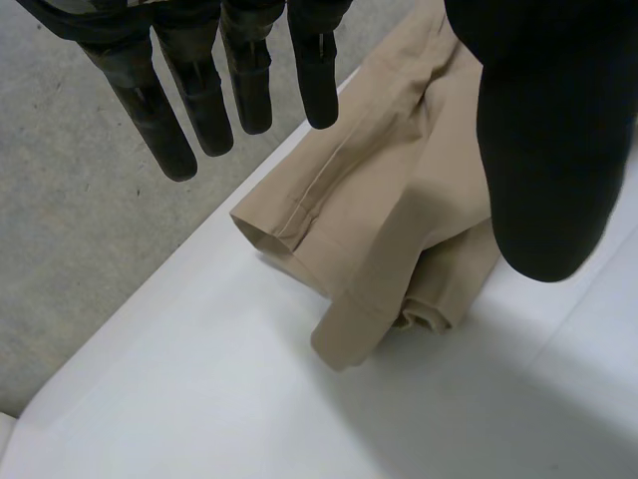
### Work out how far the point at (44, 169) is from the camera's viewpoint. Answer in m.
0.519

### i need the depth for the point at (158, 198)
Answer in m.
0.590

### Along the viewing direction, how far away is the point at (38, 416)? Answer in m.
0.521

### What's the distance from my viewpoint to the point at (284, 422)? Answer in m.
0.325

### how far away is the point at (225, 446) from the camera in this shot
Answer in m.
0.339

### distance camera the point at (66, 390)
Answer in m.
0.528

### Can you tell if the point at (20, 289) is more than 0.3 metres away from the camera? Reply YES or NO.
YES.

